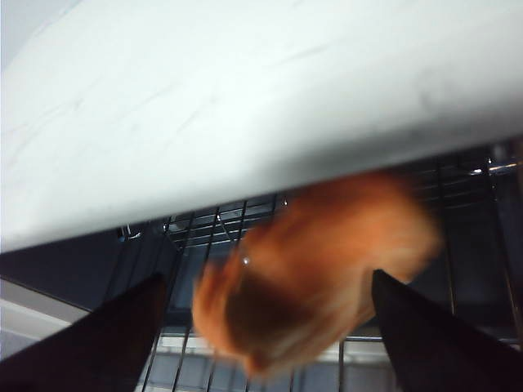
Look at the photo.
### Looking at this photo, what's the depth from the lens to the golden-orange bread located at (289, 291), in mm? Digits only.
132

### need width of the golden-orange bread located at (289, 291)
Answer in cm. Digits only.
5.1

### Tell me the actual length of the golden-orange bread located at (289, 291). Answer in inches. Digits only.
3.6

